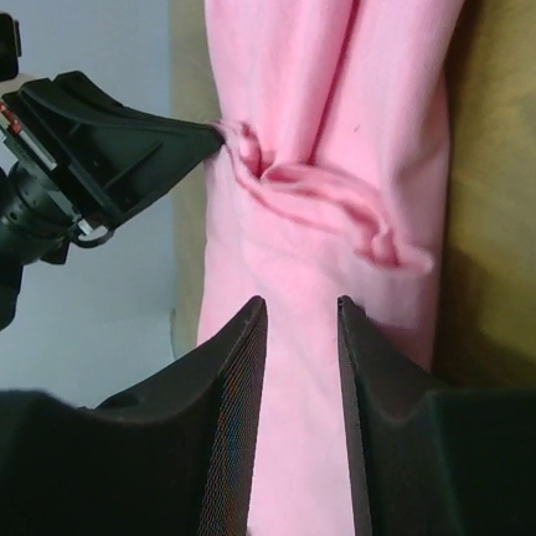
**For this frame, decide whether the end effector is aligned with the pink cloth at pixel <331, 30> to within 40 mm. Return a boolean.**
false

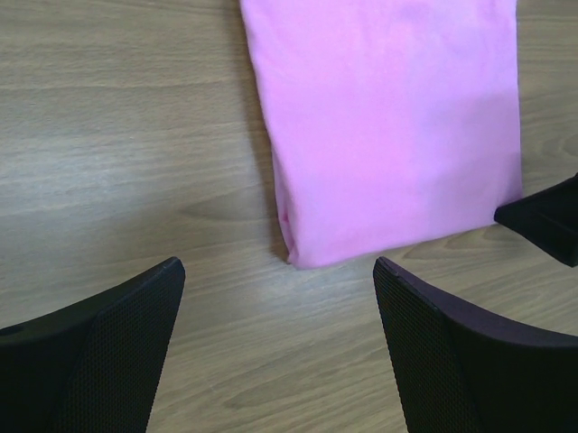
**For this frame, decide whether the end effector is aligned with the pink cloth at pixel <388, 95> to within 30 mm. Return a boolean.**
false

